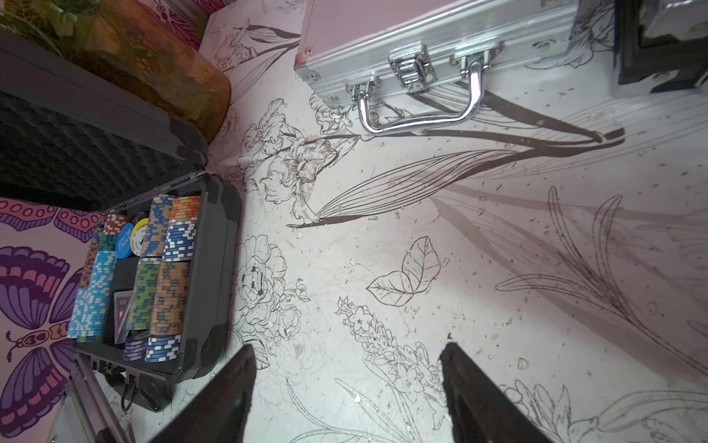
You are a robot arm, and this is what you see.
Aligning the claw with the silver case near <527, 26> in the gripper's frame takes 116 mm to the right and 120 mm up.
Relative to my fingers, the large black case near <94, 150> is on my left.
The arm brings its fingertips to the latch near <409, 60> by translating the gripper 47 mm to the right, 104 mm up and 165 mm forward.
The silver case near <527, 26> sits 215 mm from the gripper's fingertips.
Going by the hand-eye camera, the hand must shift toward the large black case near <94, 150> up.
